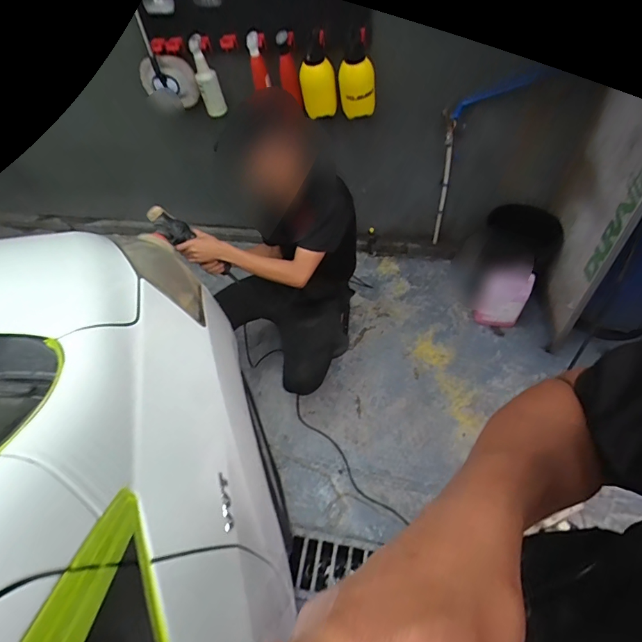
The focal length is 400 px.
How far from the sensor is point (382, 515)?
4.759ft

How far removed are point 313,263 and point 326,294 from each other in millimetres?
269

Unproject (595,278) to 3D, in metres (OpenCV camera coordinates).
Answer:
(0.885, -0.136, 1.306)

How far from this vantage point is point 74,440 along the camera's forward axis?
453 millimetres

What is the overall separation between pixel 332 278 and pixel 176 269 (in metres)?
0.715

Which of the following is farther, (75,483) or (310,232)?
(310,232)

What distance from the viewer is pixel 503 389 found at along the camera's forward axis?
1687 millimetres

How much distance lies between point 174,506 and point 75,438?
6.17 inches

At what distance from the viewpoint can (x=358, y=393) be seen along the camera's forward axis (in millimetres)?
1750

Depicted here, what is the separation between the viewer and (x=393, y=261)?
7.199 ft

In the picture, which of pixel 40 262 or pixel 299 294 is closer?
pixel 40 262

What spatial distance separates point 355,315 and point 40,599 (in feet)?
5.718

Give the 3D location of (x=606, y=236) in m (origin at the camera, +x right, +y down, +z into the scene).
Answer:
(0.846, -0.250, 1.199)

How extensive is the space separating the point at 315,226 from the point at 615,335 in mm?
1281

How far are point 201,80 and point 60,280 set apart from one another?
1.169m

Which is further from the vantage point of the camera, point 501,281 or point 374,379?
point 501,281

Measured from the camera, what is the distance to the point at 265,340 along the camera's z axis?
1948mm

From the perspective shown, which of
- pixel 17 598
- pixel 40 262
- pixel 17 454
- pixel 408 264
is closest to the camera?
pixel 17 598

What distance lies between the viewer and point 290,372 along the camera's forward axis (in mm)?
1504

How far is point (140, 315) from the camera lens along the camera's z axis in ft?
2.444

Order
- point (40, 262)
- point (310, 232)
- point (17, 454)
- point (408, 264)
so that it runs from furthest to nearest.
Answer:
point (408, 264) → point (310, 232) → point (40, 262) → point (17, 454)

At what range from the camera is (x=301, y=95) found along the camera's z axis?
1576 mm

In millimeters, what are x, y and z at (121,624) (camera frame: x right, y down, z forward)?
(-188, 285, 380)
